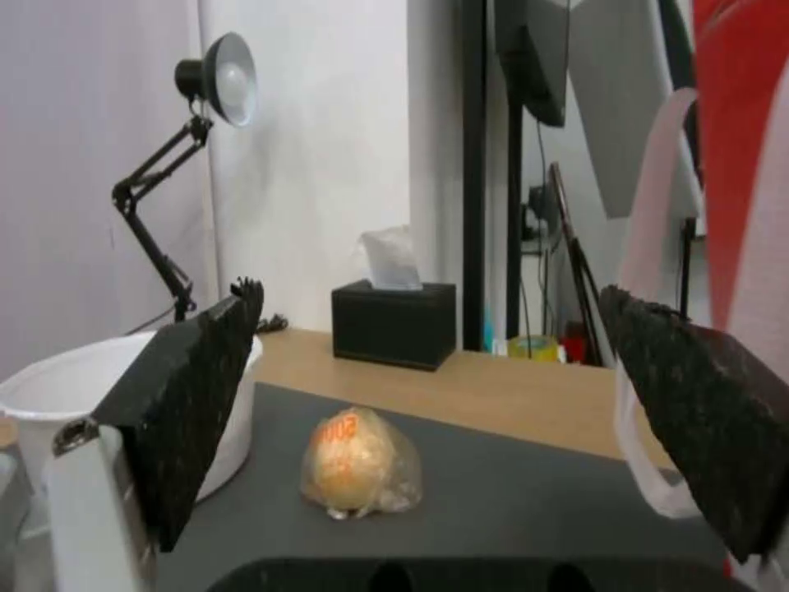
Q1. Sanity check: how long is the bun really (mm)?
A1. Looks like 111 mm.

